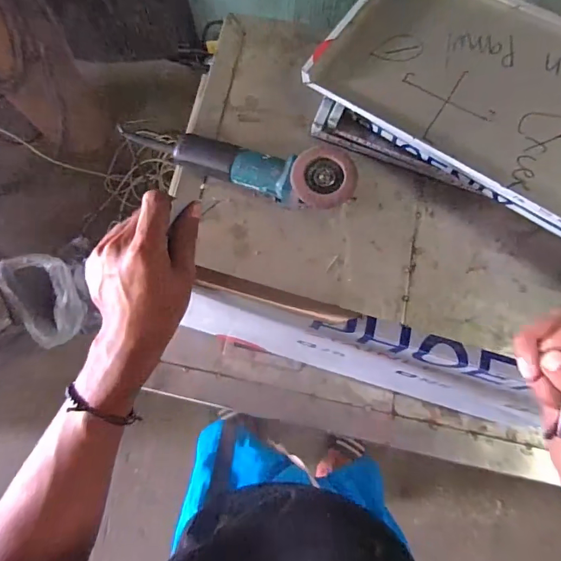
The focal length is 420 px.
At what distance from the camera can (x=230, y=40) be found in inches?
28.25

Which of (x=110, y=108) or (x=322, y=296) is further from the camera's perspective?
(x=110, y=108)

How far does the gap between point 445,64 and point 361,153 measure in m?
0.183

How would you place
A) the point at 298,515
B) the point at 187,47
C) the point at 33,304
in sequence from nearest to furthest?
the point at 298,515 < the point at 33,304 < the point at 187,47

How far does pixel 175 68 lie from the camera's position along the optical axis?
1481mm

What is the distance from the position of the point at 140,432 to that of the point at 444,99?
127.5 cm

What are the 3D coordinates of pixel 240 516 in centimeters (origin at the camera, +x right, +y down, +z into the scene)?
(-4.5, 25.4, 48.6)

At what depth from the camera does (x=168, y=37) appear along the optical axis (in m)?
1.441

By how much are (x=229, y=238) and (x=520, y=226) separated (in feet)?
1.511

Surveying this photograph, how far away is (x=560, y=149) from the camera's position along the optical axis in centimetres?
59.3

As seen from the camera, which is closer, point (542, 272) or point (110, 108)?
point (542, 272)

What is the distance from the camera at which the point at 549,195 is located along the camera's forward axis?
1.891 feet

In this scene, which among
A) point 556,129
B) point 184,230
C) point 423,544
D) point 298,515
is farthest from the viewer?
point 423,544

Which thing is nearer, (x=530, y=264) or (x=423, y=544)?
(x=530, y=264)

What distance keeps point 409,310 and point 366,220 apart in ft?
0.504

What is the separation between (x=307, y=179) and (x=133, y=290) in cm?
34.6

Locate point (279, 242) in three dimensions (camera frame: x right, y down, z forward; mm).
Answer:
(-3, -64, 665)

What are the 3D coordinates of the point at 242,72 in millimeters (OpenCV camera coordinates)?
(-69, -372, 701)

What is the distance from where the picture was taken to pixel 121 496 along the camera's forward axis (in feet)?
4.380

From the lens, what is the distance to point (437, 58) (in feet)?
2.086

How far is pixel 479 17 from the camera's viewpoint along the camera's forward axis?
2.082 ft

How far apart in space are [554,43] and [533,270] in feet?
1.126

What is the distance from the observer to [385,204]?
676mm
